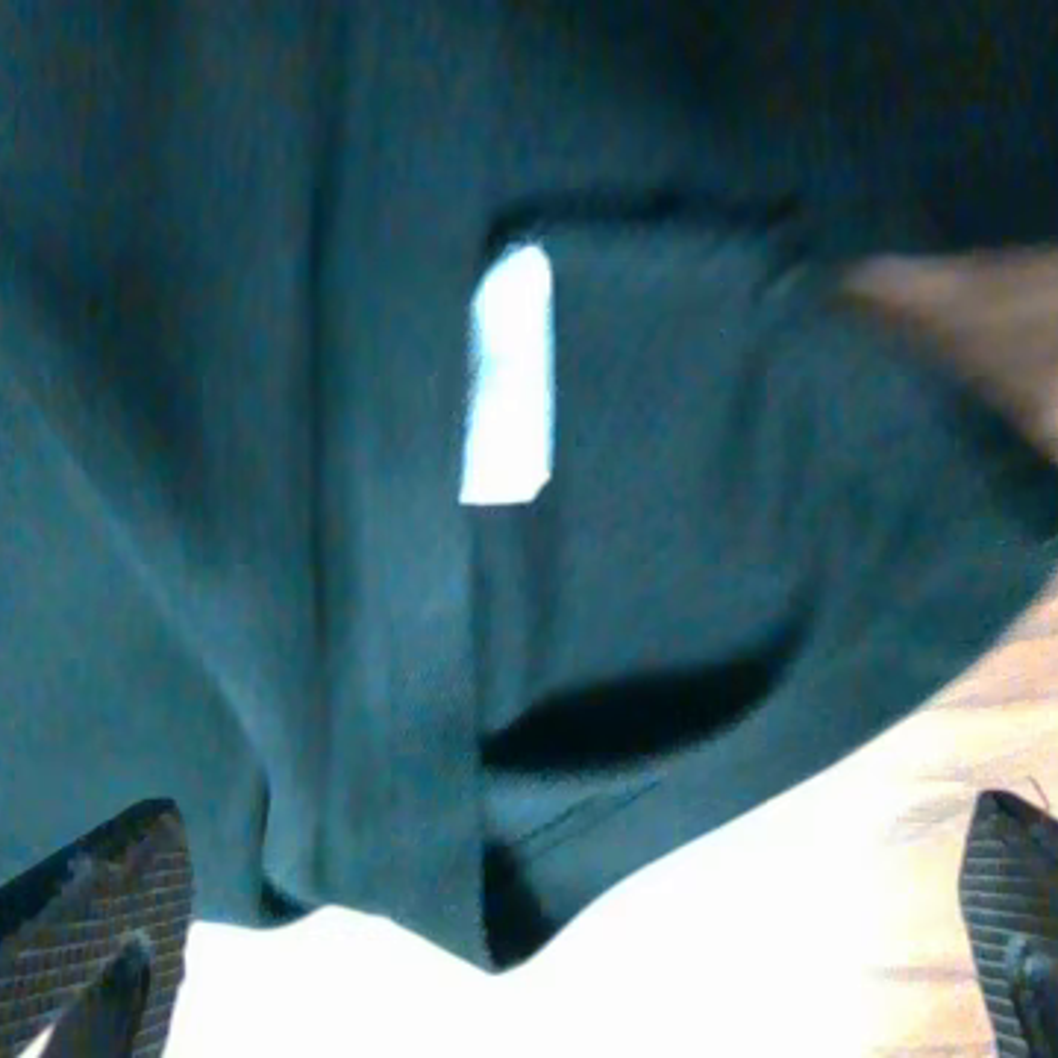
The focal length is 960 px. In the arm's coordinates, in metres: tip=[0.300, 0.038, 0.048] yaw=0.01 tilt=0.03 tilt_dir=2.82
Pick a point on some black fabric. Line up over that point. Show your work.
Black fabric: pixel (72, 568)
Spot straight below the gripper: (581, 580)
Error right in the picture: about -0.085 m
Error up in the picture: about -0.001 m
Picture right, in the arm's axes = (cos(yaw), sin(yaw)) = (cos(0.01), sin(0.01)) = (1.000, 0.010)
Picture up, in the arm's axes = (-sin(yaw), cos(yaw)) = (-0.010, 1.000)
Move = error right * picture right + error up * picture up = -0.085 * (1.000, 0.010) + (-0.001) * (-0.010, 1.000) = (-0.085, -0.002) m
Goal = tip + move = (0.300, 0.038) + (-0.085, -0.002) = (0.215, 0.036) m
Distance to move = sqrt((-0.085)^2 + (-0.002)^2) = 0.085 m
Lined up before moving (within 0.02 m)? 0.085 >= 0.02, so no
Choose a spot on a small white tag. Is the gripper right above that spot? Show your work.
Small white tag: pixel (509, 310)
Spot straight below the gripper: (581, 580)
Error right in the picture: about -0.011 m
Error up in the picture: about 0.043 m
Picture right, in the arm's axes = (cos(yaw), sin(yaw)) = (cos(0.01), sin(0.01)) = (1.000, 0.010)
Picture up, in the arm's axes = (-sin(yaw), cos(yaw)) = (-0.010, 1.000)
Move = error right * picture right + error up * picture up = -0.011 * (1.000, 0.010) + 0.043 * (-0.010, 1.000) = (-0.011, 0.043) m
Goal = tip + move = (0.300, 0.038) + (-0.011, 0.043) = (0.289, 0.081) m
Distance to move = sqrt((-0.011)^2 + 0.043^2) = 0.044 m
Lined up (within 0.02 m)? 0.044 >= 0.02, so no
